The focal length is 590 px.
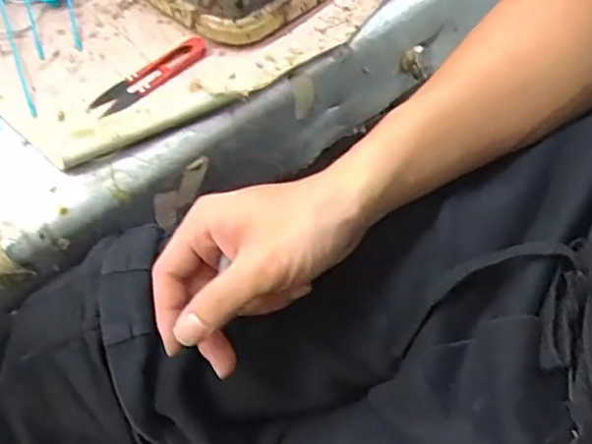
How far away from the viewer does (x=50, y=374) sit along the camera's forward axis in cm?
37.9

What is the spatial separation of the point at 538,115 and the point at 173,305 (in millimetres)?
248

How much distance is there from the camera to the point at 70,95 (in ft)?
1.478

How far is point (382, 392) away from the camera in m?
0.376

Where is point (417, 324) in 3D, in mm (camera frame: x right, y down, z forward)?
(74, 63, 357)

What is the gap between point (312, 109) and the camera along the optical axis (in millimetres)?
498

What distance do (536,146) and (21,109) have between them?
36.9 cm

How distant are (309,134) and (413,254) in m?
0.186

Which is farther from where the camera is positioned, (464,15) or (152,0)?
(464,15)

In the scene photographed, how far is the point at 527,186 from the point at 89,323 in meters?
0.288

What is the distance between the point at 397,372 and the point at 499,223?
0.112 meters

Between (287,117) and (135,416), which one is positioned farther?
(287,117)

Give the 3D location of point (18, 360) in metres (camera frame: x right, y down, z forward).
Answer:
(-0.184, 0.091, 0.387)

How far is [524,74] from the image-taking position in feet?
1.165

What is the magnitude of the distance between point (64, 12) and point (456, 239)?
1.254 feet

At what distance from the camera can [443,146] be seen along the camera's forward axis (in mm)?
348

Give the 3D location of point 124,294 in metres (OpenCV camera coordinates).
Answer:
(-0.107, 0.045, 0.364)

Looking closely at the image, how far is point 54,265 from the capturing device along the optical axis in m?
0.414

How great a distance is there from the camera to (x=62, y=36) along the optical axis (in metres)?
0.486

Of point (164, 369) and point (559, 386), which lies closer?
point (559, 386)

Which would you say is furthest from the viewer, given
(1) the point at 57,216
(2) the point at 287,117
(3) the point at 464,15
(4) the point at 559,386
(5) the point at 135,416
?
(3) the point at 464,15

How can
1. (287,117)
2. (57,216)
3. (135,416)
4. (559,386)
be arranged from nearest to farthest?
(559,386) < (135,416) < (57,216) < (287,117)

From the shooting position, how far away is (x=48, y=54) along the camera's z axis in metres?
0.476
